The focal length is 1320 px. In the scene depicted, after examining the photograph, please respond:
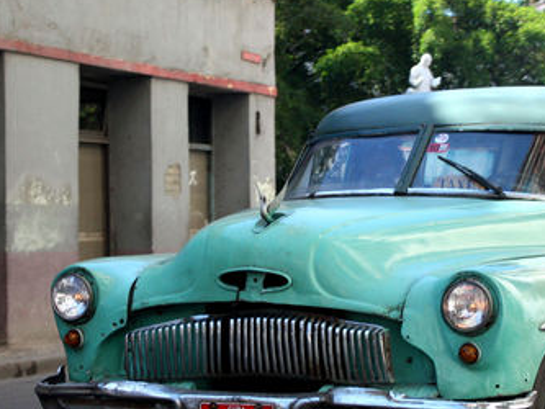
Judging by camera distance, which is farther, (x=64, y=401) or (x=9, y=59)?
(x=9, y=59)

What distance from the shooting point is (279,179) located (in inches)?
1149

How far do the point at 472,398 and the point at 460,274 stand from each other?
46 cm

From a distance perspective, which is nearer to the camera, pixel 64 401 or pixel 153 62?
pixel 64 401

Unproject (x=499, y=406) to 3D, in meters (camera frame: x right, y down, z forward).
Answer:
(0.82, 0.73, 4.70)

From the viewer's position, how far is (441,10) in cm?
3852

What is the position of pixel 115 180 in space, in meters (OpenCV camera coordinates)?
(-2.05, -0.31, 17.30)

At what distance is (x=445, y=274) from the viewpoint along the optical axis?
499 cm

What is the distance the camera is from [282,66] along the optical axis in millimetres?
32934

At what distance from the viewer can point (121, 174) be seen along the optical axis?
56.6ft

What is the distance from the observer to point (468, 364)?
4.75 m

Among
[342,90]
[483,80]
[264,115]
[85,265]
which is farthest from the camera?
[483,80]

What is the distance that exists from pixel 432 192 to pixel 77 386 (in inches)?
73.6

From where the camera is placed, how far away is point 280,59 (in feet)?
108

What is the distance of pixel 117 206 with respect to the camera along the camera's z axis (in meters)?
17.3

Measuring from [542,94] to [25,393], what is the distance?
20.1ft

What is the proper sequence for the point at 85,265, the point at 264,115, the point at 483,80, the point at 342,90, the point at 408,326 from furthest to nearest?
the point at 483,80
the point at 342,90
the point at 264,115
the point at 85,265
the point at 408,326

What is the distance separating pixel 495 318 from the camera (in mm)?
4737

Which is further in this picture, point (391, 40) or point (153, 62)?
point (391, 40)

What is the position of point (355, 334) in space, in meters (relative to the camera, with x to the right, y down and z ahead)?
(0.31, 0.48, 4.88)

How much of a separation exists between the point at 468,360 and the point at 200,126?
48.4 ft

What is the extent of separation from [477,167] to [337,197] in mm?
678

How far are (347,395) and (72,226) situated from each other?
36.4 ft
